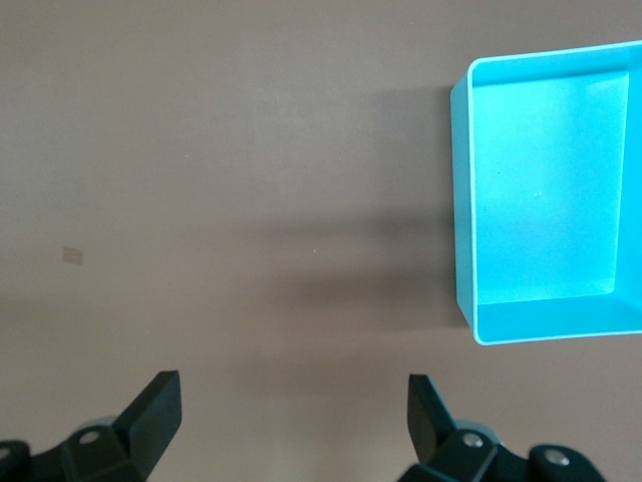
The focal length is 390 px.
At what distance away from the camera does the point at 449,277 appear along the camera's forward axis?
548 mm

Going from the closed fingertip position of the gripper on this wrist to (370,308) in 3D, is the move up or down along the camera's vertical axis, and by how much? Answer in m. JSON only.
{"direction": "down", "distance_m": 0.036}

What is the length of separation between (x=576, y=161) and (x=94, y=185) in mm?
657

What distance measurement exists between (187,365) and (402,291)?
34.2 centimetres

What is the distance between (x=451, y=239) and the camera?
1.764 ft

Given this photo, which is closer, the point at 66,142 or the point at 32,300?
the point at 66,142

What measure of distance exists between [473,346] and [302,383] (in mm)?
260

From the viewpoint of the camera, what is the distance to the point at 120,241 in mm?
553

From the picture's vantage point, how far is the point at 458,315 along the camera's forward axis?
0.558 meters

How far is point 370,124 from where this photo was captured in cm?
51.2

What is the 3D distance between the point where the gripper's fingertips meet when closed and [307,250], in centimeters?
38.7

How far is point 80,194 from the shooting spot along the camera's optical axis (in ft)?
1.779

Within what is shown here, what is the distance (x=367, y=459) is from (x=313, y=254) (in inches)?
13.43

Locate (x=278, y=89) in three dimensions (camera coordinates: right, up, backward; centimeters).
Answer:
(-5.9, 20.0, -50.7)

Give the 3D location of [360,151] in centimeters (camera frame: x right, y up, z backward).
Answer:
(4.9, 12.2, -51.9)

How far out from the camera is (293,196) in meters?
0.533

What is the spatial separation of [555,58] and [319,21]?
279 millimetres

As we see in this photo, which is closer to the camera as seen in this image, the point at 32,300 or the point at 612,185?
the point at 612,185

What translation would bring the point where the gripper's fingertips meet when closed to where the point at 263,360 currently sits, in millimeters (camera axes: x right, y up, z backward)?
(-80, -118, -418)

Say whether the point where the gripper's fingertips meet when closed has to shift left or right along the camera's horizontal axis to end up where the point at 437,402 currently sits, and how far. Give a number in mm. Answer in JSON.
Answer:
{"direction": "right", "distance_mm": 48}

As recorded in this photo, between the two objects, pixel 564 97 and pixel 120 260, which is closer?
pixel 564 97

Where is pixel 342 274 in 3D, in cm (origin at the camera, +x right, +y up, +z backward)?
(2.7, -4.5, -55.2)

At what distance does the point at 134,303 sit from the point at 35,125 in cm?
28.0

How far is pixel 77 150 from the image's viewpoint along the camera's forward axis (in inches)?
20.88

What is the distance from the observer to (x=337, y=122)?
513mm
